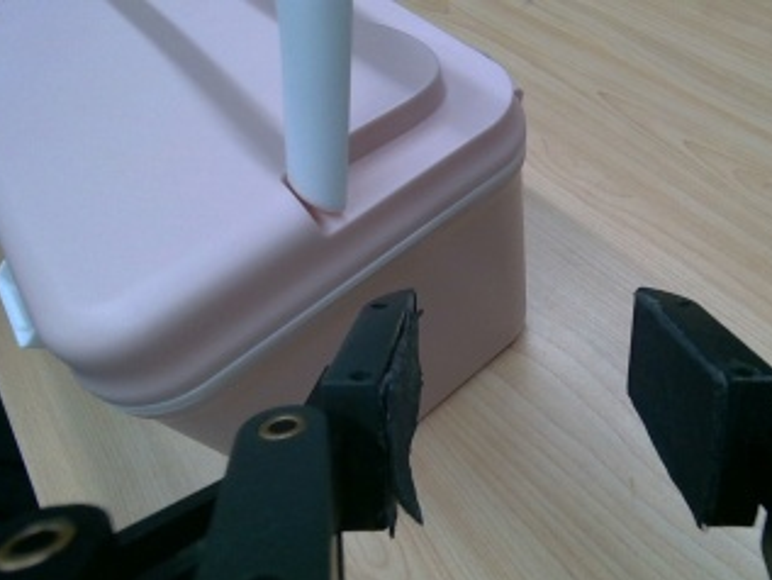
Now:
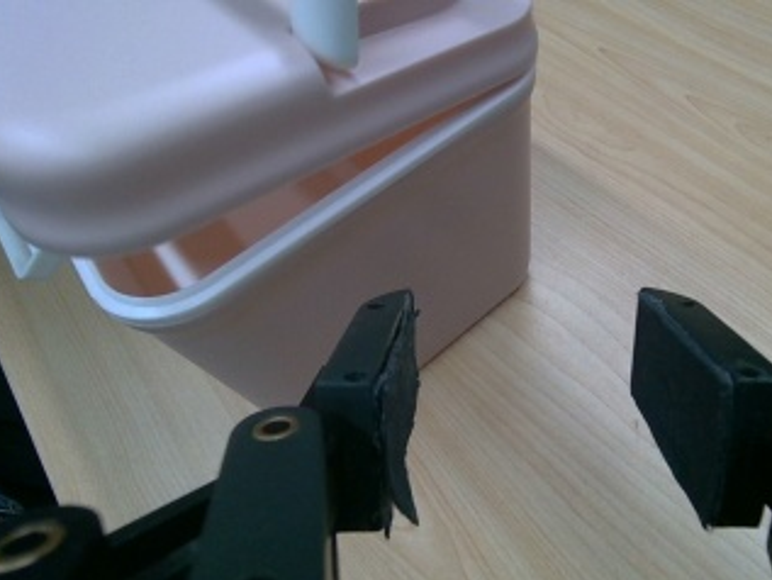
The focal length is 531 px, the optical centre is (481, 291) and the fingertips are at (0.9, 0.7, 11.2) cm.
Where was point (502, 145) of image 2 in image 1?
[493, 216]
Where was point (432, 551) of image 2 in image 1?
out of view
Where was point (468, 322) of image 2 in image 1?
[465, 375]
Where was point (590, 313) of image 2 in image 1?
[586, 365]
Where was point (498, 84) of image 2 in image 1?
[484, 177]
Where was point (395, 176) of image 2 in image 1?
[386, 258]
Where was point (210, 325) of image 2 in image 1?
[213, 405]
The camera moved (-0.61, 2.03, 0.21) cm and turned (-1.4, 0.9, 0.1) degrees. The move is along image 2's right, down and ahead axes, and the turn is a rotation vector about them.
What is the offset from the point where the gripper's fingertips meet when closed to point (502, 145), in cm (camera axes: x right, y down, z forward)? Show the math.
Match in image 1: (493, 216)
Lens distortion: small
Without the rotation = (493, 216) rotated by (1.4, -0.9, -0.1) degrees = (485, 203)
Parallax in y = 203 - 145 = 58 px
Pixels from centre = 203 - 291 = -88 px
Depth = (focal length × move down - pixels from centre × move ahead) / parallax = (531 × 2.03 - (-88) × 0.21) / 58 = (1077.93 - (-18.48)) / 58 = 1096.41 / 58 = 18.9 cm
Right of the camera = (x - centre x) × depth / focal length = (502 - 481) × 18.9 / 531 = 0.7 cm
Down from the camera = (y - centre y) × depth / focal length = (145 - 291) × 18.9 / 531 = -5.2 cm
Offset = (right, down, depth) - fingertips = (0.7, -5.2, 18.9) - (0.9, 0.7, 11.2) = (-0.2, -5.9, 7.7) cm
Would the fingertips close on that exact spot? no
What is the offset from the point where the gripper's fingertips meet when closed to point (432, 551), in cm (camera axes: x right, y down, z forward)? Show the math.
Match in image 1: out of view, so can't triangulate
Estimated depth ≈ 22.4 cm
Right of the camera = (x - centre x) × depth / focal length = (432 - 481) × 22.4 / 531 = -2.1 cm
Down from the camera = (y - centre y) × depth / focal length = (551 - 291) × 22.4 / 531 = 11.0 cm
Offset = (right, down, depth) - fingertips = (-2.1, 11.0, 22.4) - (0.9, 0.7, 11.2) = (-3.0, 10.3, 11.2) cm
Would the fingertips close on that exact spot? no
